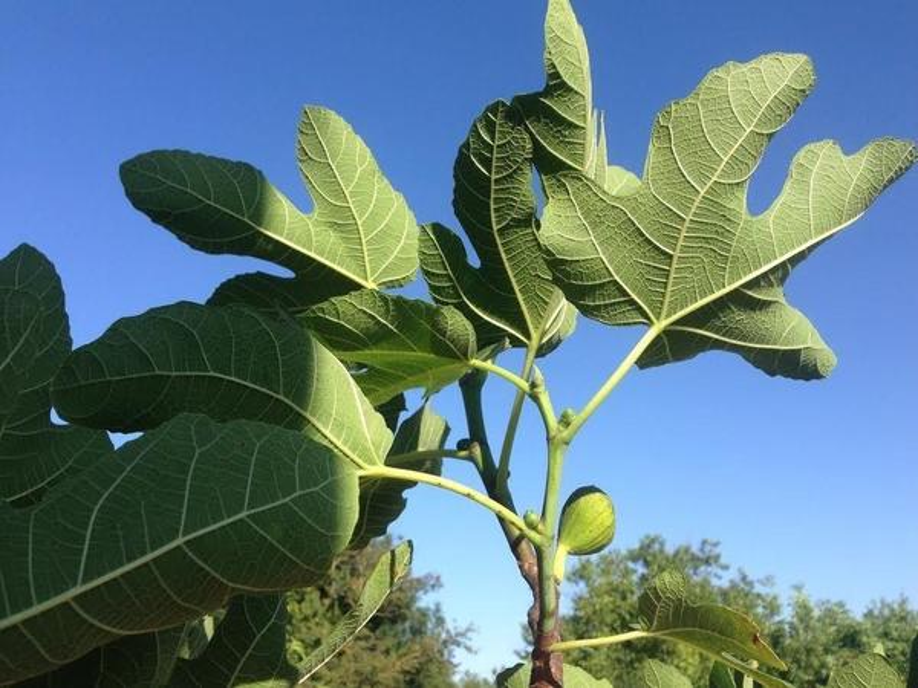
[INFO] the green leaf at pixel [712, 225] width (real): 18.7 centimeters
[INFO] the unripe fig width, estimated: 2.7 centimeters
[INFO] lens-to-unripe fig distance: 71.6 centimeters
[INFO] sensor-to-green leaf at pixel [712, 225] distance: 73.7 centimeters
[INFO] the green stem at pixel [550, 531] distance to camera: 71.6 centimeters
